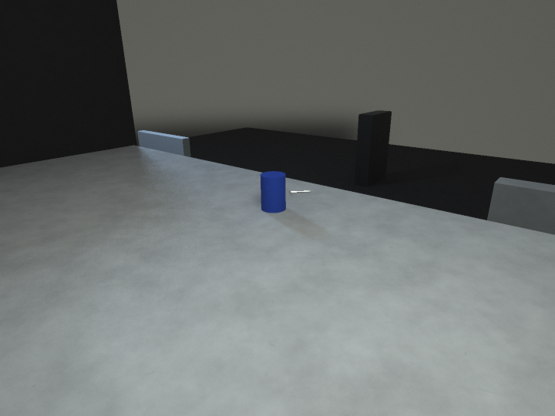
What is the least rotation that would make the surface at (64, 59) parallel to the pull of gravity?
0 deg.
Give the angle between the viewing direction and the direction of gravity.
70 deg.
